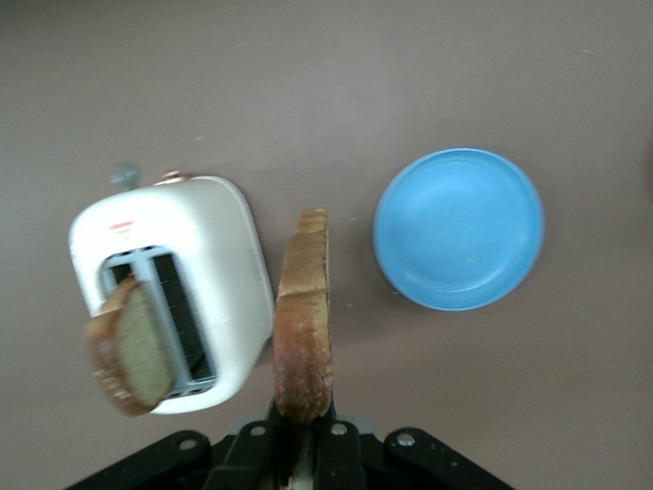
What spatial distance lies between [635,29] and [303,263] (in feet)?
1.699

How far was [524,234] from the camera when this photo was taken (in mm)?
479

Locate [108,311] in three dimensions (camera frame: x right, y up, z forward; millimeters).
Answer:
(-179, -51, 318)

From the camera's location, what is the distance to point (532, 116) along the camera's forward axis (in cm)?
46.4

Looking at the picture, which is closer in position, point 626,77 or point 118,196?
point 118,196

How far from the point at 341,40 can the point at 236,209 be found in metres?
0.230

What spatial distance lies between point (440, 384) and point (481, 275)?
0.165 metres

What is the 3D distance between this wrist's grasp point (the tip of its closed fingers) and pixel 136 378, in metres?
0.224

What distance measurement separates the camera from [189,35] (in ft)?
1.507

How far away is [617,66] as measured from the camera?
44.8 centimetres

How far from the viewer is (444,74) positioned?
0.458m

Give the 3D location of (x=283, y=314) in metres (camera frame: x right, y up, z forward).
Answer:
(-0.014, -0.020, 0.122)

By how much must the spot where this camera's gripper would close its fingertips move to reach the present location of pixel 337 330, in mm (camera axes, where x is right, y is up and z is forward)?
(20, -47, 369)

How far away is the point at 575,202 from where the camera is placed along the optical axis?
0.483 metres

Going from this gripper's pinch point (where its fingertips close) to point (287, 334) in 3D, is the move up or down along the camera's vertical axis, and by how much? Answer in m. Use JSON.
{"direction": "up", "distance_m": 0.037}

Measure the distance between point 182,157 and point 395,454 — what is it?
467 mm

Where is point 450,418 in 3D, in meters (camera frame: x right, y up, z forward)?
(0.170, -0.238, 0.554)

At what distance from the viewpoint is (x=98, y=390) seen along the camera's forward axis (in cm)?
57.1

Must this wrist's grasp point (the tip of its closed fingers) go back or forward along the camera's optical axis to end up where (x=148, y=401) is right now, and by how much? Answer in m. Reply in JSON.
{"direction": "forward", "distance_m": 0.170}

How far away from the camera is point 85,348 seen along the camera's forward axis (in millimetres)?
556

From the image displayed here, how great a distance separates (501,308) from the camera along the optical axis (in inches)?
20.34

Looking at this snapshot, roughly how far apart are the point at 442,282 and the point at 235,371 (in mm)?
275

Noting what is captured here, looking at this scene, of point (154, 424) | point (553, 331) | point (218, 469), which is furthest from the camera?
point (154, 424)

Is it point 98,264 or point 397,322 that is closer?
point 98,264

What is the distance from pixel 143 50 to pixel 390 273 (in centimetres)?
39.8

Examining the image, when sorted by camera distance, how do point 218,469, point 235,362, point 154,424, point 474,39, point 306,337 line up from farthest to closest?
1. point 154,424
2. point 474,39
3. point 235,362
4. point 306,337
5. point 218,469

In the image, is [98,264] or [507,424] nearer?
[98,264]
